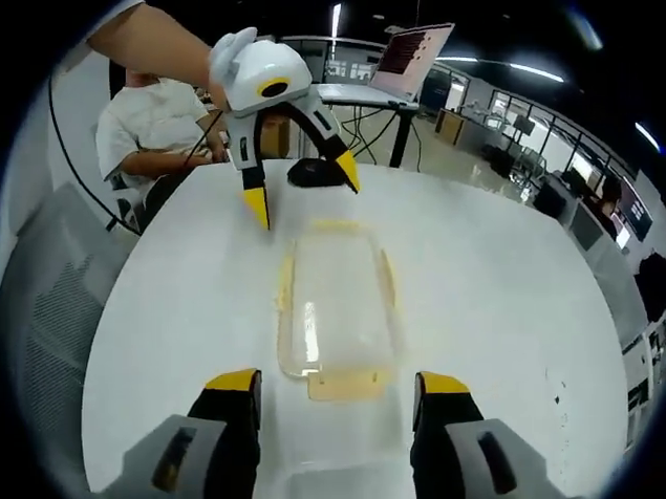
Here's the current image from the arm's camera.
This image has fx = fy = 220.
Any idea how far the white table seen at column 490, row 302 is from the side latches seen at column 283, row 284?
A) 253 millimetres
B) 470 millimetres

A

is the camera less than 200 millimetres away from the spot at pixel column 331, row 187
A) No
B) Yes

A

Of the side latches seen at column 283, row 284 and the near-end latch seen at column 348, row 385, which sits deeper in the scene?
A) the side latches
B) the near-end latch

A

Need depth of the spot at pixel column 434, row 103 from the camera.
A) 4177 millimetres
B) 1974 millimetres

A

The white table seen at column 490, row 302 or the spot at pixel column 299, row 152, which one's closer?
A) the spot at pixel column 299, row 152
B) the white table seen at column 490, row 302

B

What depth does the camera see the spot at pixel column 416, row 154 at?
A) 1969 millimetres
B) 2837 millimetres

B

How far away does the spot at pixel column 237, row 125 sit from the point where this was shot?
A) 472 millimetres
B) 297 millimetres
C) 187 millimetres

C

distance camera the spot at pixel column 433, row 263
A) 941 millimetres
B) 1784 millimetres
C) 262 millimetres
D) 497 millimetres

C

